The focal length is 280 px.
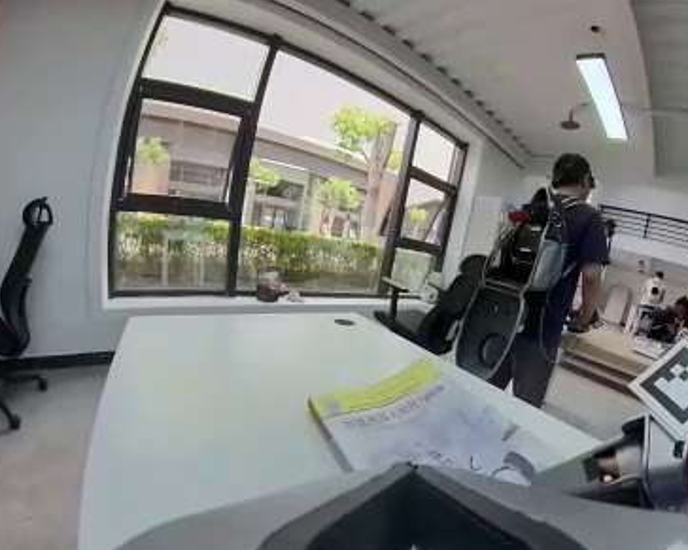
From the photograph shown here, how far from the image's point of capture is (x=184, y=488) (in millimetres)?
191

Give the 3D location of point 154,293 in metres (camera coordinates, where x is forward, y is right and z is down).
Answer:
(2.156, -1.517, 0.101)

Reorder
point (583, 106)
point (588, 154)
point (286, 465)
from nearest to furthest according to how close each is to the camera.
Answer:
1. point (286, 465)
2. point (583, 106)
3. point (588, 154)

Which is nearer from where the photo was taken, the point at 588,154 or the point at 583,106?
the point at 583,106

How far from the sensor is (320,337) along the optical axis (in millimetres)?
612

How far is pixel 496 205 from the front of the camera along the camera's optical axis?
10.438 ft

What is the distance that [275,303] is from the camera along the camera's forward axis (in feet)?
8.124

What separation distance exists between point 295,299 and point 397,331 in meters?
1.051

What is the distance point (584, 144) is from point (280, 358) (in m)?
4.417

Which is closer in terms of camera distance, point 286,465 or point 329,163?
point 286,465

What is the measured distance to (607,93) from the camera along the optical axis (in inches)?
57.48

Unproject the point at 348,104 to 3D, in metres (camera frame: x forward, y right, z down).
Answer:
(2.754, -0.004, -1.706)

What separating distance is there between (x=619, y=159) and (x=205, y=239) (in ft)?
15.867

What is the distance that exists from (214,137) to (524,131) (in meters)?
3.631

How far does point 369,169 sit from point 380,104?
720 millimetres

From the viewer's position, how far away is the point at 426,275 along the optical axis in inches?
148.43

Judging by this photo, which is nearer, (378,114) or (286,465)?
(286,465)

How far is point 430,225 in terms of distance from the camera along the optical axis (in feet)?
11.897

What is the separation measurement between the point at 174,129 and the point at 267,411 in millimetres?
2464

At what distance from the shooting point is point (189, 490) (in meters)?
0.189

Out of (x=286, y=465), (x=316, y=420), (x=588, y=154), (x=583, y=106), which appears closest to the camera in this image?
(x=286, y=465)

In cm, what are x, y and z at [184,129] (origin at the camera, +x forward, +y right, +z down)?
(207.7, -124.3, -113.6)

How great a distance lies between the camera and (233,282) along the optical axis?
2427 millimetres
